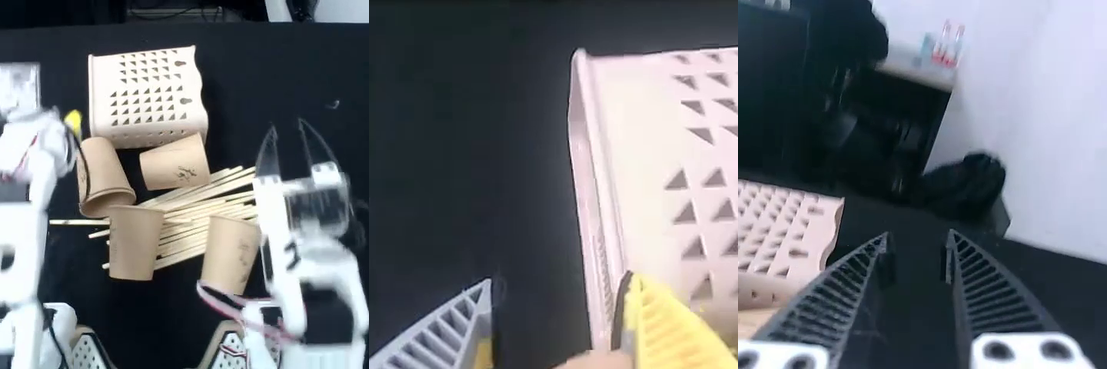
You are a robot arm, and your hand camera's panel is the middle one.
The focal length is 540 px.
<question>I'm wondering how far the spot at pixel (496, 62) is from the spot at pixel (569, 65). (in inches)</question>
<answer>Estimated: 1.8 inches.</answer>
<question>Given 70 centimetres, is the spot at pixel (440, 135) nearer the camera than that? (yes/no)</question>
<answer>yes</answer>
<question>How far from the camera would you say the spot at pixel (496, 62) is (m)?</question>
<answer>0.346 metres.</answer>
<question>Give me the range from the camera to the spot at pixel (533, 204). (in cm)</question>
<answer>It's 28.5 centimetres away.</answer>
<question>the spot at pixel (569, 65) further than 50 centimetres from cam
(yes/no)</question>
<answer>no</answer>
